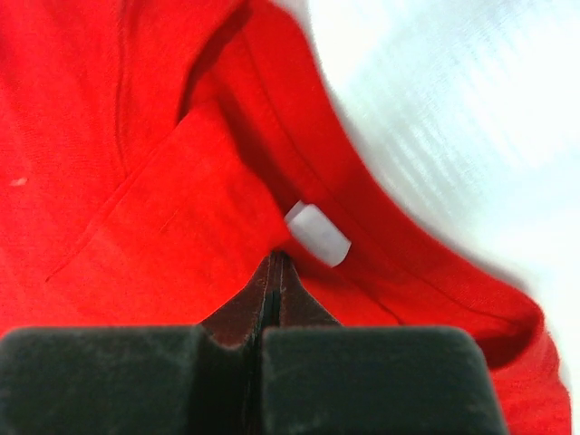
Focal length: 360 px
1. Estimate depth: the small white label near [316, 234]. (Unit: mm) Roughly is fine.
131
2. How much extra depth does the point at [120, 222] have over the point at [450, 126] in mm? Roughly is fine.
57
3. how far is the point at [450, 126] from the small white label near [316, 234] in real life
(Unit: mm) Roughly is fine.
57
